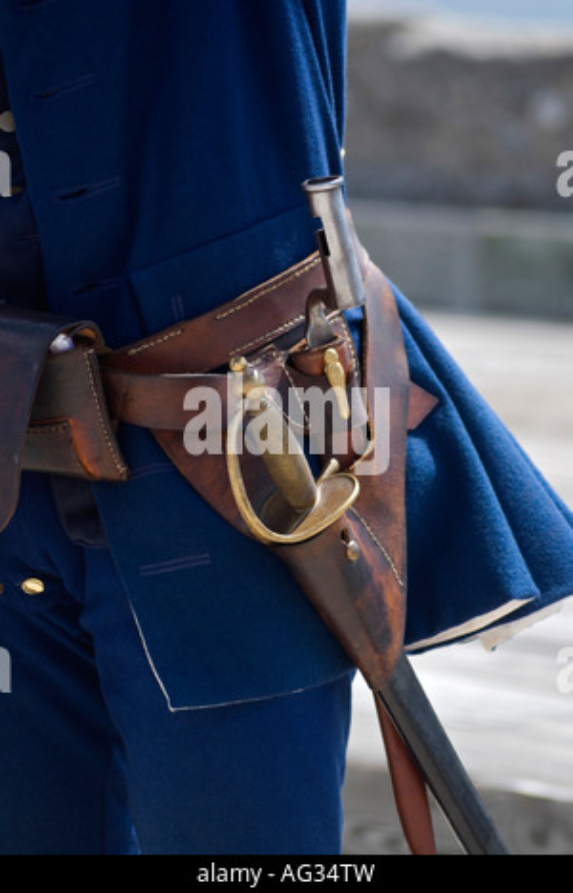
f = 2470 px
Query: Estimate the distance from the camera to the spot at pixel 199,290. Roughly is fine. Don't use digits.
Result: Six feet.
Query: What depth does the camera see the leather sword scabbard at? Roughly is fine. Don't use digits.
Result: Six feet.
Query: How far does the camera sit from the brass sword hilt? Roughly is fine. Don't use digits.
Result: Six feet.
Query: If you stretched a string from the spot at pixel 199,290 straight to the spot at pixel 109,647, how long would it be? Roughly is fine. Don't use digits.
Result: One foot.
